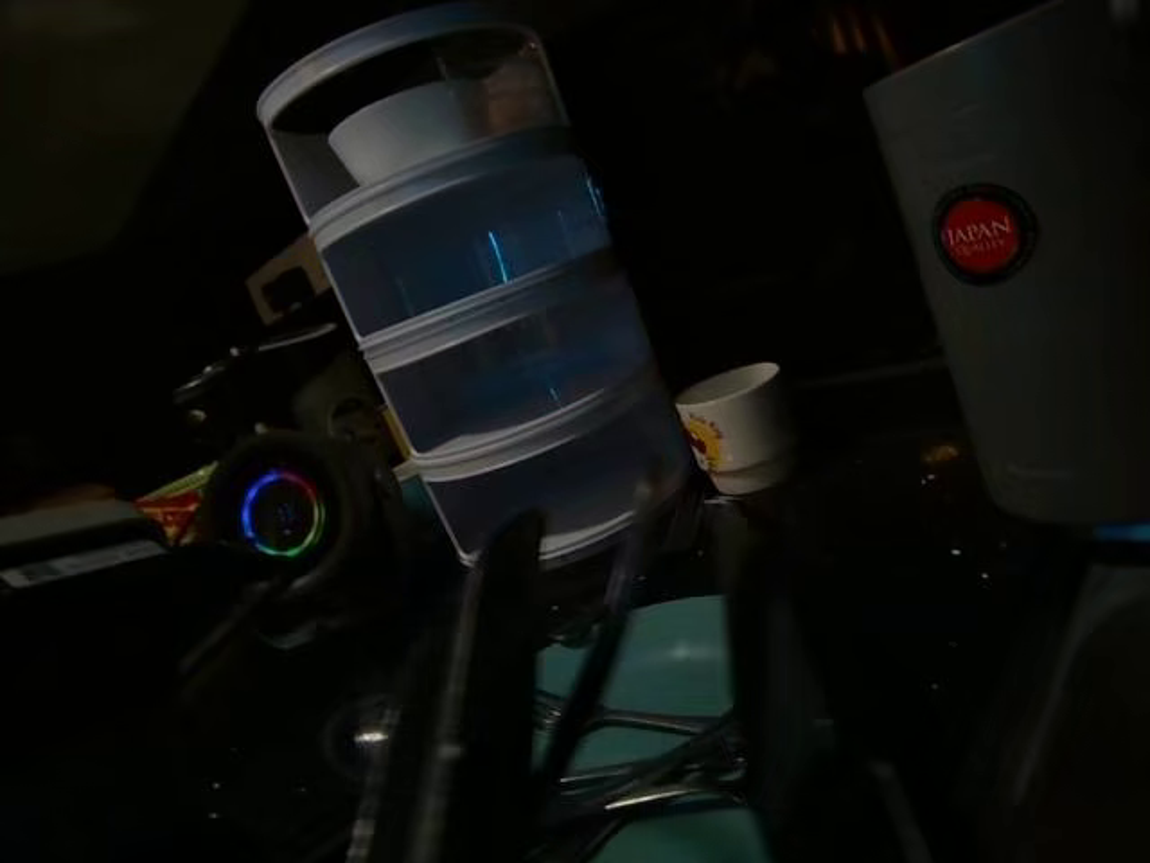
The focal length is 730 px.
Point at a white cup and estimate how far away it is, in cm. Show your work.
Position in the image: (737, 418)
Opposite edges: (691, 447), (789, 415)
Size in pixels = √((789 - 691)² + (447 - 415)²) = 103 px
Physical size ≈ 7.8 cm
Depth = focal length × physical size / size in pixels = 730 × 7.8 / 103 = 55.3 cm
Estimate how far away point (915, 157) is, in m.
0.347
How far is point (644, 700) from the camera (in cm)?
36.5
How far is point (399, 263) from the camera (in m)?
0.587
